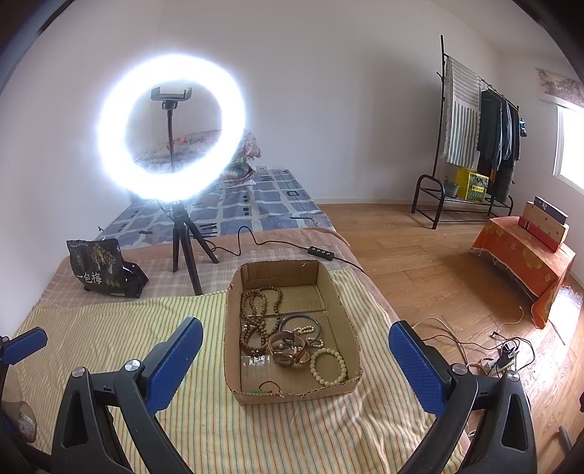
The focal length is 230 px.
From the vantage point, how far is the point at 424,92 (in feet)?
4.487

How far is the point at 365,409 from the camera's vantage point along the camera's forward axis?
24.9cm

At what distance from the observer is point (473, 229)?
158.1cm

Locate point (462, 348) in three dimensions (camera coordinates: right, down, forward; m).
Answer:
(0.653, 0.369, 0.632)

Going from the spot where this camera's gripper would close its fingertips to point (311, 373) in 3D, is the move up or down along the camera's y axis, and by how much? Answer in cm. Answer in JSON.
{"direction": "down", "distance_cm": 13.8}

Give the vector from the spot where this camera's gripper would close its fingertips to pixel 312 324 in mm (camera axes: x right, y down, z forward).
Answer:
(30, 87, 246)

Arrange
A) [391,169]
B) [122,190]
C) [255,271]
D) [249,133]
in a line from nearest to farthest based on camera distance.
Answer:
[255,271] → [122,190] → [249,133] → [391,169]

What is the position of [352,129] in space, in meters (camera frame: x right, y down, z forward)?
(0.464, -0.983, 1.542)

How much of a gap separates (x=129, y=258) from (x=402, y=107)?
2.103 metres

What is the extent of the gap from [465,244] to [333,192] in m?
1.170

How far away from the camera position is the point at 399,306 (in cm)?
85.4

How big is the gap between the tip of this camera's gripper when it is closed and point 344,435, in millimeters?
219

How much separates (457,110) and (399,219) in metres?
1.083

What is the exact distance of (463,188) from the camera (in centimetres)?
150.3

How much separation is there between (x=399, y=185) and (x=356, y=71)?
109.8cm

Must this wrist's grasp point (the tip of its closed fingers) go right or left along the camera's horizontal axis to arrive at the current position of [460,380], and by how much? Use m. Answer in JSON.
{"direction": "right", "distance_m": 0.057}

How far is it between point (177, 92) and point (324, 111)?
58.88 inches

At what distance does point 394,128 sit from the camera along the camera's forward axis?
1.560 meters

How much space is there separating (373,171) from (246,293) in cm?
173.5

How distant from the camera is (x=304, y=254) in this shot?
57.9cm

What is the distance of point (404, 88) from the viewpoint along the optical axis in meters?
1.352

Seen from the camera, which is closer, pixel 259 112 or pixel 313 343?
pixel 313 343

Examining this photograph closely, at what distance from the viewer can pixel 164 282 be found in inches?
18.36

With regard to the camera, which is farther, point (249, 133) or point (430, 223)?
point (430, 223)

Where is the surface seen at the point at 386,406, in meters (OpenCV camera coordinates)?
(0.131, 0.216, 0.244)

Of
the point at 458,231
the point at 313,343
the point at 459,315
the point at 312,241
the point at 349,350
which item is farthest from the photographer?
the point at 458,231

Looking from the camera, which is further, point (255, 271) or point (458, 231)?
point (458, 231)
